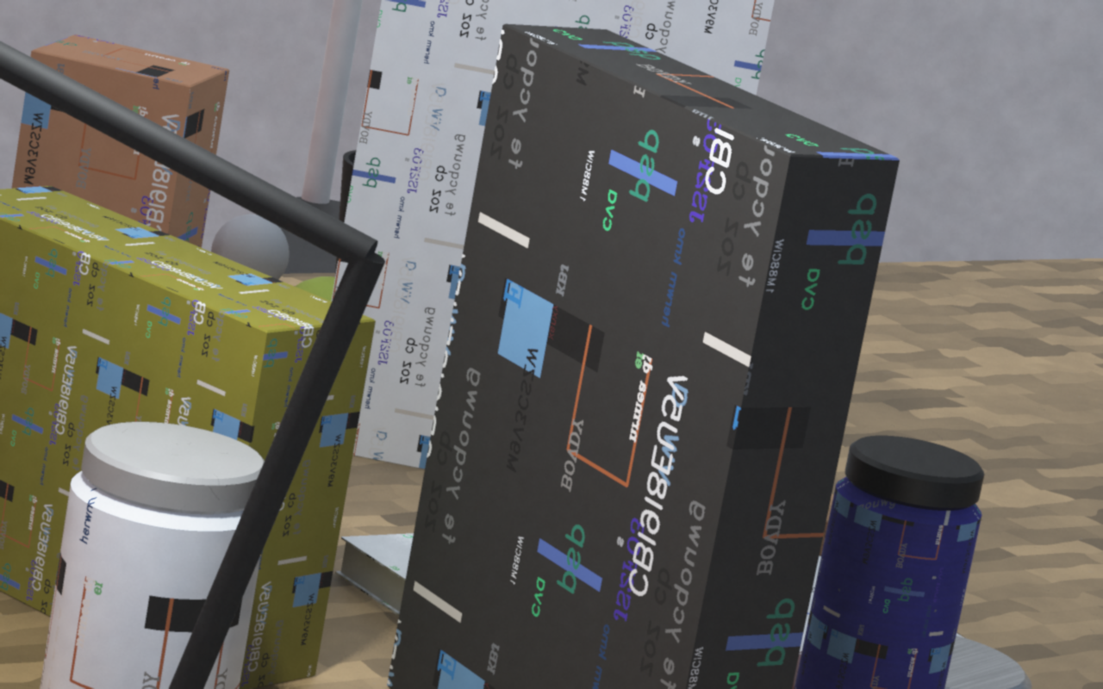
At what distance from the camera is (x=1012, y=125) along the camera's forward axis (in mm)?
4700

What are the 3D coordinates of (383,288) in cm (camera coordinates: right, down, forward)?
(-8.7, -2.9, 201.0)

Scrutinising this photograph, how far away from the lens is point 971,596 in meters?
1.987

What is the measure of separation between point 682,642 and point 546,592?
3.76 inches

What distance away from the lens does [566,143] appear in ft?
5.231

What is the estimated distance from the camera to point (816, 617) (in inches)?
66.05

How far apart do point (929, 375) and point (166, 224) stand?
560mm

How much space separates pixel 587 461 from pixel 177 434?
0.167 m

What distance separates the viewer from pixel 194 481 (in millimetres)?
1530

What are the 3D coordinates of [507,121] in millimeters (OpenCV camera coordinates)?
(-18, -93, 1630)

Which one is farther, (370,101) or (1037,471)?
(1037,471)

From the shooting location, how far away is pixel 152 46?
15.732ft

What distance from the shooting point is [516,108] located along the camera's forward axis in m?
1.624

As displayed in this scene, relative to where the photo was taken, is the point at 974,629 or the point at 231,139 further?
the point at 231,139

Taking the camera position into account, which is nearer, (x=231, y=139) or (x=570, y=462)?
(x=570, y=462)

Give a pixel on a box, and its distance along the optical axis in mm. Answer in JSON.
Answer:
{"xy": [638, 379], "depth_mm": 1553}

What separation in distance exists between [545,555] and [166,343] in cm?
18.9

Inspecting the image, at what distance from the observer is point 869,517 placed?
164.9 cm
